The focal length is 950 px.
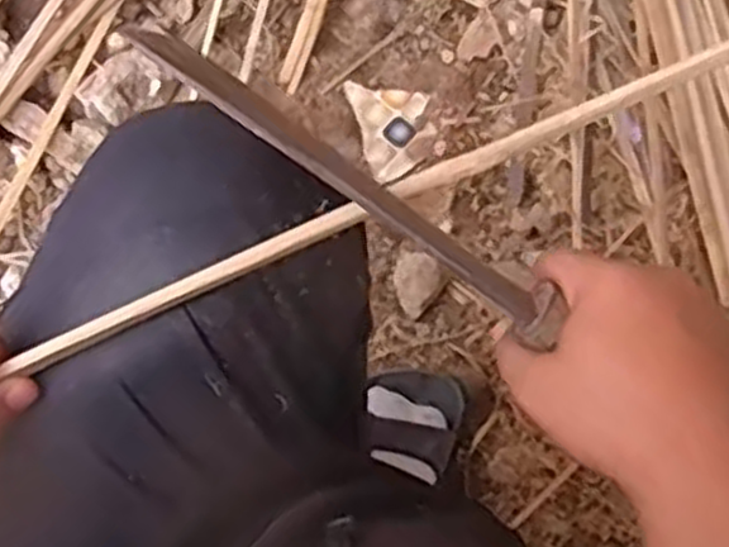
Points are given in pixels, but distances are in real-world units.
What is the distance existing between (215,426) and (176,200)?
0.365 ft

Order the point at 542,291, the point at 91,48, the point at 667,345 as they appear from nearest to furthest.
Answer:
the point at 667,345 → the point at 542,291 → the point at 91,48

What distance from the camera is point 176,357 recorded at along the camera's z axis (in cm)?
44.6

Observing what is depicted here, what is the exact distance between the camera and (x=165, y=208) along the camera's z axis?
0.46m

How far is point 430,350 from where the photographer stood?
2.790 ft

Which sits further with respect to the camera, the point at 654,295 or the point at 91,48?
the point at 91,48

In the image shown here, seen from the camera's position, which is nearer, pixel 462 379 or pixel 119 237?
pixel 119 237

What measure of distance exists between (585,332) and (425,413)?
0.41 m

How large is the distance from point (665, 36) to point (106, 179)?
594 mm

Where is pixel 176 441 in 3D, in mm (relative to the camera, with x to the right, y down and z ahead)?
(-88, 78, 444)

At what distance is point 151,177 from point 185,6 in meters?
0.55

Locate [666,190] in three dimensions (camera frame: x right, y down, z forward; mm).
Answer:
(268, -75, 865)

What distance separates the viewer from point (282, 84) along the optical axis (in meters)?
0.93

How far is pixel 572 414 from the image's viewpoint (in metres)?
0.40

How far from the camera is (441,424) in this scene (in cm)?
80.2

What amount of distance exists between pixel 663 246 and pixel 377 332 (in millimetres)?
262

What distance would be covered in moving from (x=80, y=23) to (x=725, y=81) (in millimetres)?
605

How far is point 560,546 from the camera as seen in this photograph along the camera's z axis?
787 millimetres

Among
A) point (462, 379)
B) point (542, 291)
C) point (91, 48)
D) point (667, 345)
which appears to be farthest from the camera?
point (91, 48)

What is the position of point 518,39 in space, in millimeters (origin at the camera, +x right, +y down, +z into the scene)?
(149, -229, 929)

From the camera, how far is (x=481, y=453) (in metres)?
0.82

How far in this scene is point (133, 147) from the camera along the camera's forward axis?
1.611ft

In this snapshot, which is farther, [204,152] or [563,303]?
[204,152]
